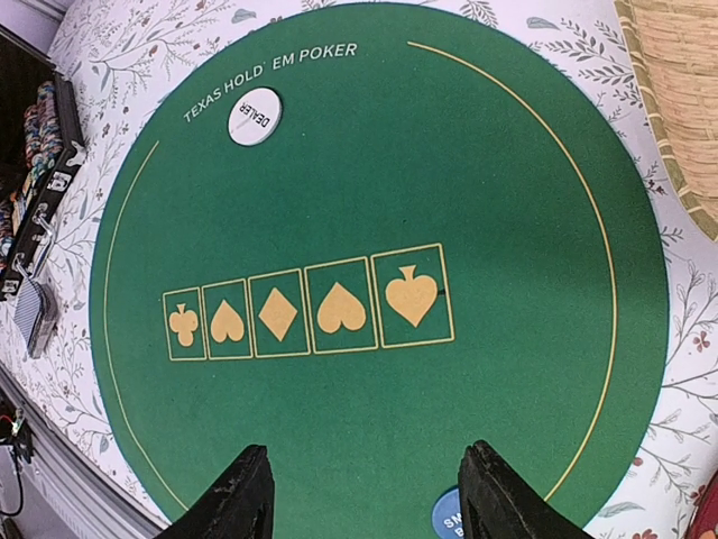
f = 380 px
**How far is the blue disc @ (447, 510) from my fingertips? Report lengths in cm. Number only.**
15.1

